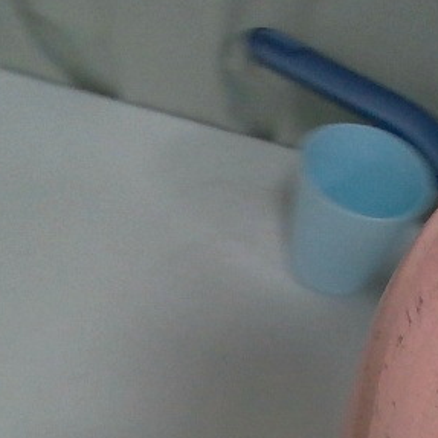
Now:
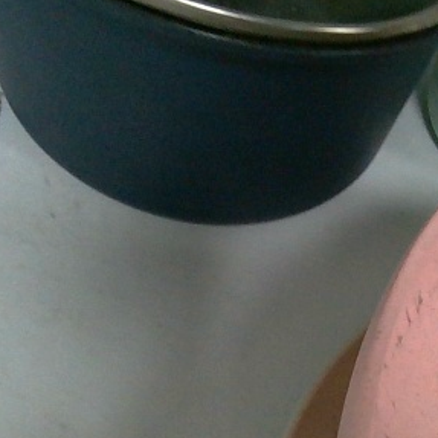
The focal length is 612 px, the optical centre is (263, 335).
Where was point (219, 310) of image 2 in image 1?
out of view
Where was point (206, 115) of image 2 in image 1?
out of view
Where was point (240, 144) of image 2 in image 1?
out of view
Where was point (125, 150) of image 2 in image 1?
out of view
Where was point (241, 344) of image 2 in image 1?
out of view
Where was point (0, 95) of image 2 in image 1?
out of view
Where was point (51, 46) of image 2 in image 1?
out of view
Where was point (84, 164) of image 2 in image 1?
out of view
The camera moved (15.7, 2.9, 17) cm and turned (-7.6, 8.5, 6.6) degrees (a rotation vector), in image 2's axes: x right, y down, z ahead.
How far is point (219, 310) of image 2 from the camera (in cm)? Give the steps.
Match in image 1: out of view, so can't triangulate
Estimated depth: about 20.4 cm
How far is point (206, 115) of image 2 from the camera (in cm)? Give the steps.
Match in image 1: out of view, so can't triangulate
Estimated depth: about 16.7 cm
